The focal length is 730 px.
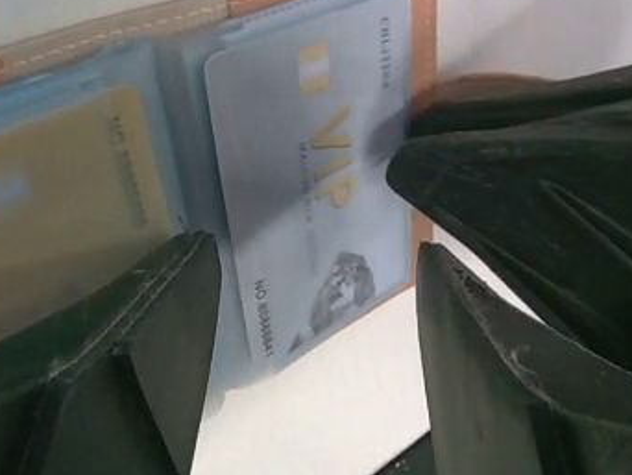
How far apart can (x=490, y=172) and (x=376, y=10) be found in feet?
0.148

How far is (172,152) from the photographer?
0.478 feet

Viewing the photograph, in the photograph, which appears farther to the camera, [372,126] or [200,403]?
[372,126]

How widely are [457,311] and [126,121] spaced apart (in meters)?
0.073

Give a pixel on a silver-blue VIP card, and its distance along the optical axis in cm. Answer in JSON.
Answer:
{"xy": [292, 139], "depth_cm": 16.3}

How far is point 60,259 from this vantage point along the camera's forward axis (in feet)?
0.464

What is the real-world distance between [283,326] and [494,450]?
4.68 inches

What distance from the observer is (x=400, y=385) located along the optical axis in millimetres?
248

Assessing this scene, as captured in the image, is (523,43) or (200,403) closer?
(200,403)

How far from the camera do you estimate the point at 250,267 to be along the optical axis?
174 mm

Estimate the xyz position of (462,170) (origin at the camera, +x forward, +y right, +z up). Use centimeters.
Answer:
(16.0, 3.3, 1.5)

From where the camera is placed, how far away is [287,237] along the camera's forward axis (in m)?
0.177

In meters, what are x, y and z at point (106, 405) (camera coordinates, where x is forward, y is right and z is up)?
(0.085, -0.024, -0.019)

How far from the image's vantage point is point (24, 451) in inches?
2.55

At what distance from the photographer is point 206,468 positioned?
206 mm

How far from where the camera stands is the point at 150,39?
135mm

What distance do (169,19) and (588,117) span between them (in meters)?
0.087
